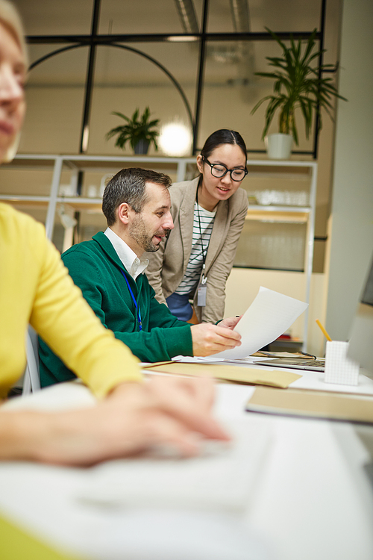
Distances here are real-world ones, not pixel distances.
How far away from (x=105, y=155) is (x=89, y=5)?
6.36 ft

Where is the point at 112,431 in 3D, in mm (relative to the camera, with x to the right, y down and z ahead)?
(-66, 134, 382)

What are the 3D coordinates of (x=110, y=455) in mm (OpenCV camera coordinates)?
(-67, 154, 377)

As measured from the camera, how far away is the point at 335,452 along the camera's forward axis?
19.3 inches

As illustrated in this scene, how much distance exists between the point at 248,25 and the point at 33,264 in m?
4.16

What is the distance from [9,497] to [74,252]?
3.13 ft

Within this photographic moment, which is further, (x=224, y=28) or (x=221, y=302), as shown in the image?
(x=224, y=28)

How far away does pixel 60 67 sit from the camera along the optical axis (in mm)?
4336

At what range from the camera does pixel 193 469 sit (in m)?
0.36

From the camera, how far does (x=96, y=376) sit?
61 centimetres

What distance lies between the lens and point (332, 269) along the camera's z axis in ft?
10.7

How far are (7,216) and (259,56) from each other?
13.0 ft

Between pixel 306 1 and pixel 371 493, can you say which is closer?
pixel 371 493

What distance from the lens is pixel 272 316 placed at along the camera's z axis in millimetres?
1062

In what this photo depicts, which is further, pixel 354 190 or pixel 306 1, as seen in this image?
pixel 306 1

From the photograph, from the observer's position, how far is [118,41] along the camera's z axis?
13.8 ft

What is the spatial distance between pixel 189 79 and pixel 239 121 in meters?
0.66

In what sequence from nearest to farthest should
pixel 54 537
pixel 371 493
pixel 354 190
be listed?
pixel 54 537
pixel 371 493
pixel 354 190

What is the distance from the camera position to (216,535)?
0.93 feet

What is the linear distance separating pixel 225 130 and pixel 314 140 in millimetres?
2185

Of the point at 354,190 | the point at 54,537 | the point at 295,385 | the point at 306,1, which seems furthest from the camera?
the point at 306,1

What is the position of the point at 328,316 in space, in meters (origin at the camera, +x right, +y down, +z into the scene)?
(1.07, 0.27, 3.26)

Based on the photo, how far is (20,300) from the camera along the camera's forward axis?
0.65m
